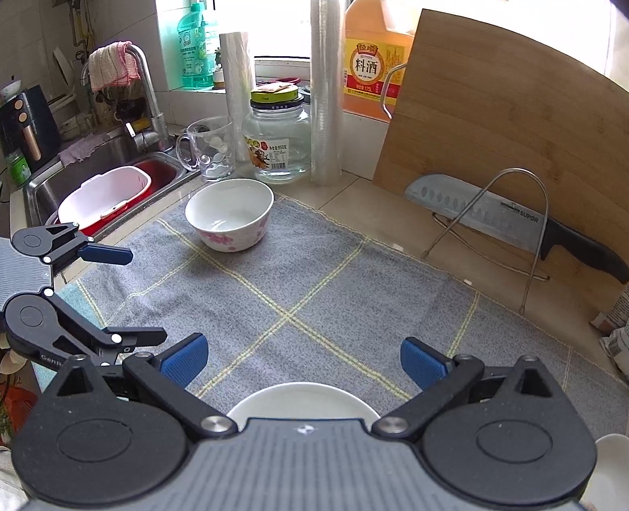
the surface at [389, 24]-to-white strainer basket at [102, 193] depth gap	8.9 in
